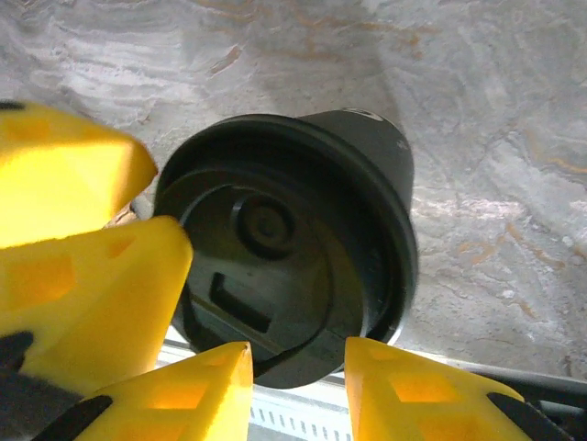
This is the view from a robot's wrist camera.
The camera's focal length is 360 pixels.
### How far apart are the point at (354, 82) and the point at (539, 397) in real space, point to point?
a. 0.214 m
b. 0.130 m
a. 0.214 m

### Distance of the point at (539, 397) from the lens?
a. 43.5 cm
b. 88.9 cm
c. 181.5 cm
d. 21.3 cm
d. 21.3 cm

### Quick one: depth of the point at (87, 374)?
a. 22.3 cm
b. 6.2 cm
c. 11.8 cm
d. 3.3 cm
b. 6.2 cm

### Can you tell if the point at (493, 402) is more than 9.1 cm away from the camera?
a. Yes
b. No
b. No

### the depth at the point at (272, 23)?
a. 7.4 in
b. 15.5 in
a. 7.4 in

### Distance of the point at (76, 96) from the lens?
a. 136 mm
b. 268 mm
b. 268 mm

